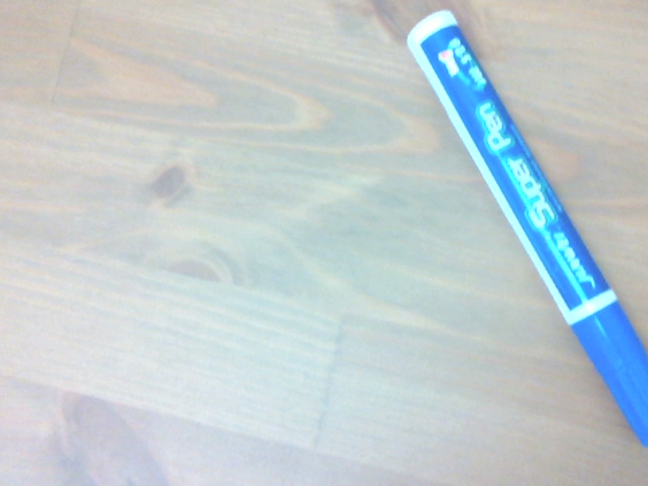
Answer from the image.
[request] Between the point at (399, 415) and the point at (279, 185), what's the distance? Give it in cm.
[reply] The point at (399, 415) and the point at (279, 185) are 8.7 centimeters apart.
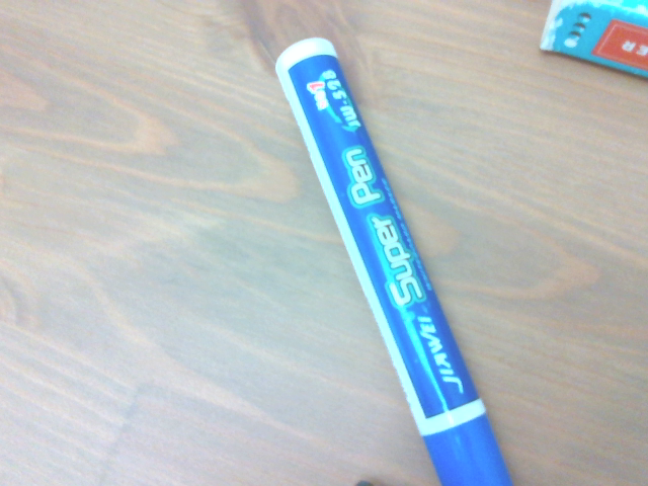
[request] Between the point at (1, 421) and the point at (534, 257), what's the distance? Give it in cm.
[reply] The point at (1, 421) and the point at (534, 257) are 14.8 centimeters apart.
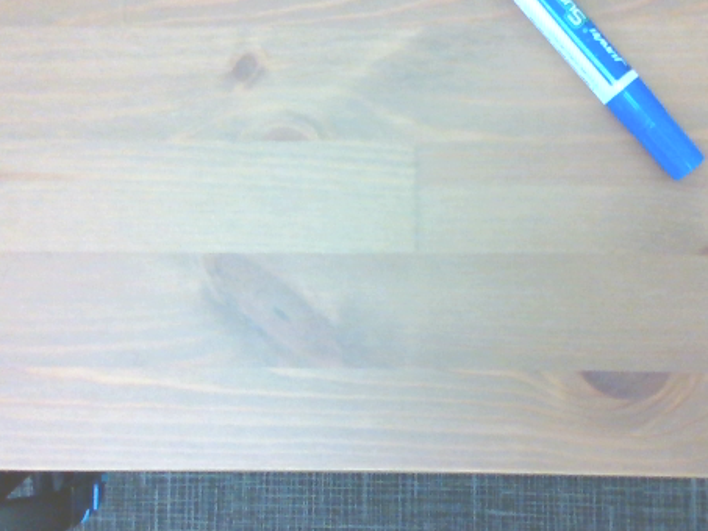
[request] Between the point at (42, 431) and the point at (700, 69), what's the distance? Give it in cm.
[reply] The point at (42, 431) and the point at (700, 69) are 30.1 centimeters apart.
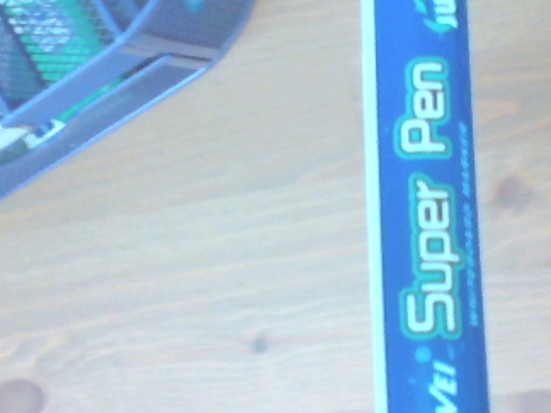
[request] Between the point at (39, 350) and the point at (335, 31), what's the distance? Give it in cm.
[reply] The point at (39, 350) and the point at (335, 31) are 18.4 centimeters apart.
